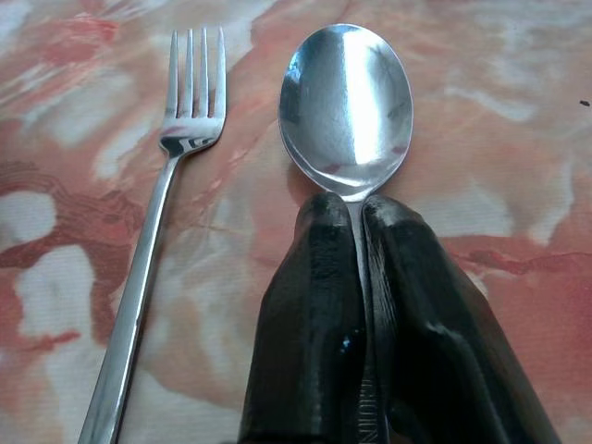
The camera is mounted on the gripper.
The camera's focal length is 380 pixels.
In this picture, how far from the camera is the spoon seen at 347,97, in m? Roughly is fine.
0.12 meters

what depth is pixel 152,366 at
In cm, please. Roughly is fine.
10 centimeters

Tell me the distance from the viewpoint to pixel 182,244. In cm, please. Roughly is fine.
11 centimeters

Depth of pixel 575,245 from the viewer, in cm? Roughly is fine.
10 centimeters

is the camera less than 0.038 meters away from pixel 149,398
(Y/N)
N

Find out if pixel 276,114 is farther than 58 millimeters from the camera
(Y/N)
Y

